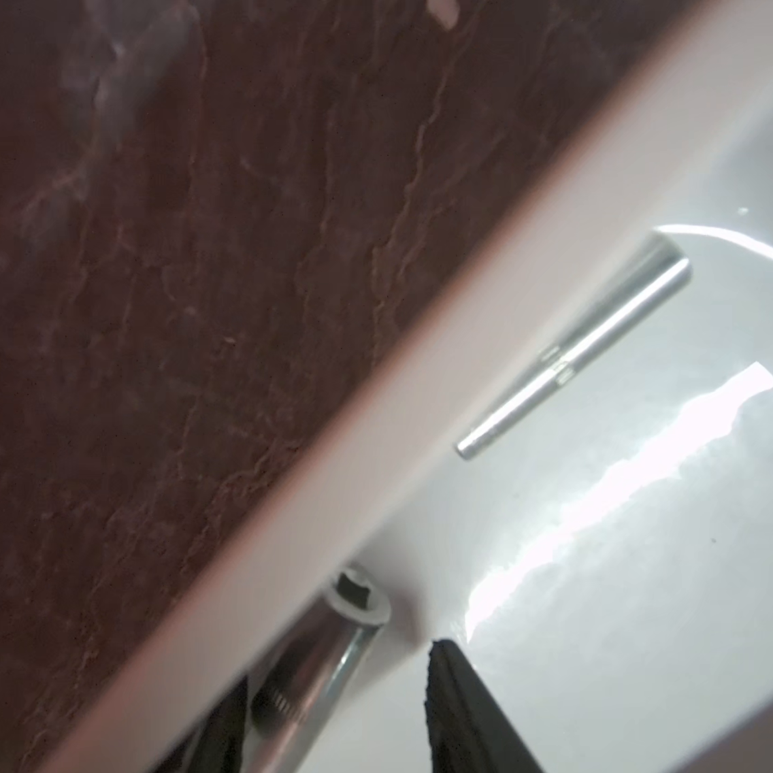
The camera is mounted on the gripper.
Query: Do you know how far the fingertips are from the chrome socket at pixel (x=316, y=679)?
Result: 0.9 centimeters
